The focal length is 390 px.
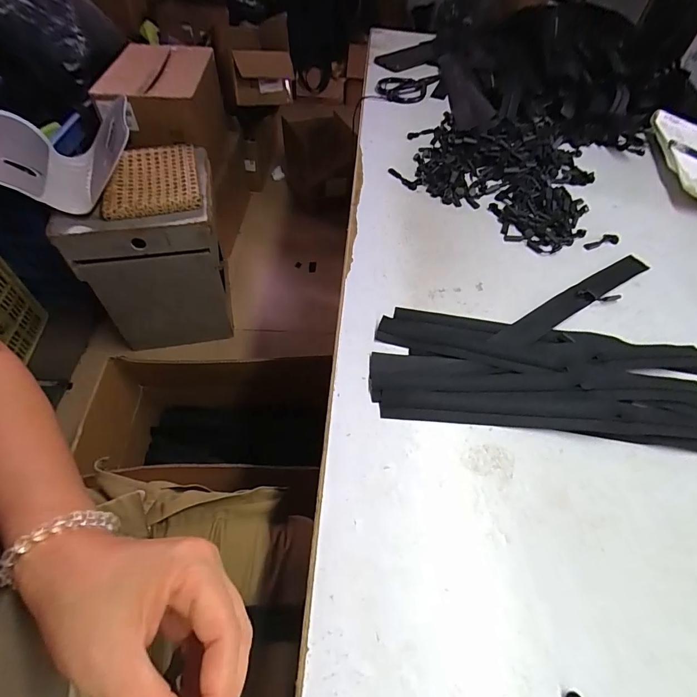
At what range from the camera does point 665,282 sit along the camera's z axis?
50.7cm

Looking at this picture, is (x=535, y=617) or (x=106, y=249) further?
(x=106, y=249)

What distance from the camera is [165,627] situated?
21.9cm

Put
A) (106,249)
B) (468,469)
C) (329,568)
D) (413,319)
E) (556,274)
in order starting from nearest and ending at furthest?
(329,568) → (468,469) → (413,319) → (556,274) → (106,249)

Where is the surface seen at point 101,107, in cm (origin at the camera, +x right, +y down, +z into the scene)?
(-69.8, -68.3, 110.1)

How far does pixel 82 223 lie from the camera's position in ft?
3.071

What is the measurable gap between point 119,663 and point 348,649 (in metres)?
0.155

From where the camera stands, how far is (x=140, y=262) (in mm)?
1031

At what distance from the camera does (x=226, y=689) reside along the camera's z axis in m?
0.177

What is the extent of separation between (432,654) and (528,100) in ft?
2.791

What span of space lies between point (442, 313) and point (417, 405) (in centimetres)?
13.2

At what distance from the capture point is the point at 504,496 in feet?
1.115

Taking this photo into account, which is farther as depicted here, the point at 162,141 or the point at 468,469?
the point at 162,141

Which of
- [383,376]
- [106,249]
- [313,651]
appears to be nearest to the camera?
[313,651]

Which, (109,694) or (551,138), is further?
(551,138)

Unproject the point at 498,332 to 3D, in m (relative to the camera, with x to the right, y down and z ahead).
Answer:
(0.170, -0.018, 0.441)

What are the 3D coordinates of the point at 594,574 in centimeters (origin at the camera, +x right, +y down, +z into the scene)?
(19.1, 17.6, 30.2)

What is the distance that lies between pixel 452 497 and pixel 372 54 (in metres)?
1.010

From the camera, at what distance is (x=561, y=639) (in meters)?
0.278

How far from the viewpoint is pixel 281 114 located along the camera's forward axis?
1.665m

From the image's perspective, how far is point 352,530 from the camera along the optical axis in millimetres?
314

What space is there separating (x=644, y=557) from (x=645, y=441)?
108mm

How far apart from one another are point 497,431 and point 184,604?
0.293 m
